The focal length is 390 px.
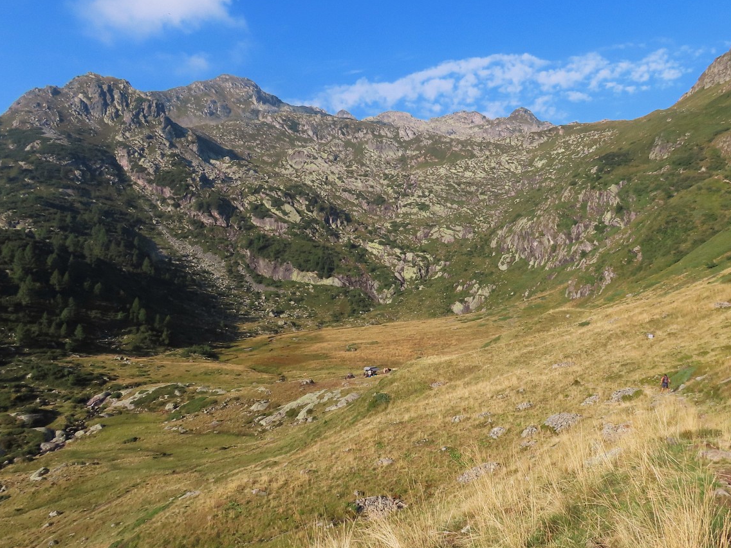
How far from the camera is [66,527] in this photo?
27.1 meters

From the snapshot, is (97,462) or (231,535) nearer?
(231,535)

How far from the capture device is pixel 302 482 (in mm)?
20999

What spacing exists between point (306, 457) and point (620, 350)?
81.3 feet

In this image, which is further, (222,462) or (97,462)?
(97,462)

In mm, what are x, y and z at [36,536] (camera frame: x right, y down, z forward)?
(-21348, 17329, 26890)

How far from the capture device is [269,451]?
33671 millimetres

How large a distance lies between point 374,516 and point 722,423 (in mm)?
9240

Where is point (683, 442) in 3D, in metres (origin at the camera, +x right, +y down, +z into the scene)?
(7.32, 3.91, 8.18)

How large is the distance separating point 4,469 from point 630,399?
61318 mm

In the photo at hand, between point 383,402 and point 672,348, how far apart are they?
2217 cm

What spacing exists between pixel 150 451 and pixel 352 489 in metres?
34.3

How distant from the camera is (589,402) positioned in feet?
67.1

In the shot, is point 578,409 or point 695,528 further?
point 578,409

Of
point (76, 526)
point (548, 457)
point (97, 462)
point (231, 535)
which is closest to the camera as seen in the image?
point (548, 457)

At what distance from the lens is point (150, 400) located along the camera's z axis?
65.0 metres

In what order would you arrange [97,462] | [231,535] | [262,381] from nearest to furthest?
[231,535], [97,462], [262,381]

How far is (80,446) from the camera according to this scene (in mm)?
51019

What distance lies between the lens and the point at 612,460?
27.1 ft

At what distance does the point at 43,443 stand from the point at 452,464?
58114mm

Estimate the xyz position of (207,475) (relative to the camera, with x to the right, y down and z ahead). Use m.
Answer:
(-12.00, 15.71, 30.65)

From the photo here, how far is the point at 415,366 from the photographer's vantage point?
4102 cm

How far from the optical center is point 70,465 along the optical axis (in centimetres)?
4167
